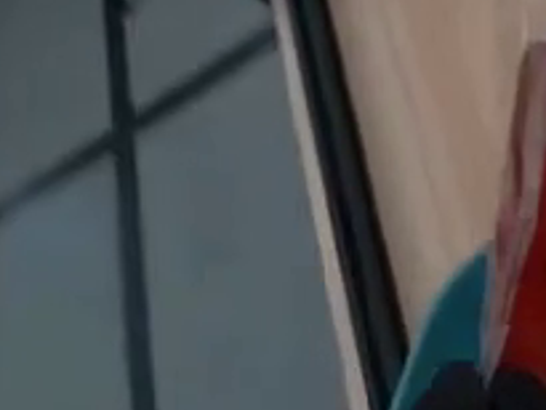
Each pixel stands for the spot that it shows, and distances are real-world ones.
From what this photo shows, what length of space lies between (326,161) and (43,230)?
1.852 meters

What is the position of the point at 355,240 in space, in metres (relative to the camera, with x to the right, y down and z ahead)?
(0.044, 0.019, 0.454)

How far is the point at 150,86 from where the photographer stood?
214.5 cm

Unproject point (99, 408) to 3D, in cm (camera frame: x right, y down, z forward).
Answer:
(-36.3, 43.8, 190.7)

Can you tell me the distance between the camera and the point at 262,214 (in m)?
1.781

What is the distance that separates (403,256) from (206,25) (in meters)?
1.717

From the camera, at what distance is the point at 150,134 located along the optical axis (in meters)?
2.090

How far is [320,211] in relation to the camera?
1.559ft

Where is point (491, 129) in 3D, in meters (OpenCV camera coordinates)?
(0.111, -0.039, 0.431)

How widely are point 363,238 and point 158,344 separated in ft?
4.791

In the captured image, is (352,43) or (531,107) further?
(352,43)

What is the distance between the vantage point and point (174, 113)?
2.061m

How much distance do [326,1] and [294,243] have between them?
1179 mm

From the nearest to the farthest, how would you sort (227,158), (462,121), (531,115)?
(531,115)
(462,121)
(227,158)

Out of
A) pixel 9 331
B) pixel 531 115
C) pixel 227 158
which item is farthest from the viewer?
pixel 9 331

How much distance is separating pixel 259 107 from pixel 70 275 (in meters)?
0.622

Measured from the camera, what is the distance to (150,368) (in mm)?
1844

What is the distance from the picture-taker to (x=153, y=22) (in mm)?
2225

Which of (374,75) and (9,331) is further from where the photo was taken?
(9,331)

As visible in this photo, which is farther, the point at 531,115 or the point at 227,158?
the point at 227,158

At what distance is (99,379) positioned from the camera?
1.935m

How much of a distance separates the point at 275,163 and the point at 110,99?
61.0 centimetres

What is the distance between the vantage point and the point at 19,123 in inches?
96.78
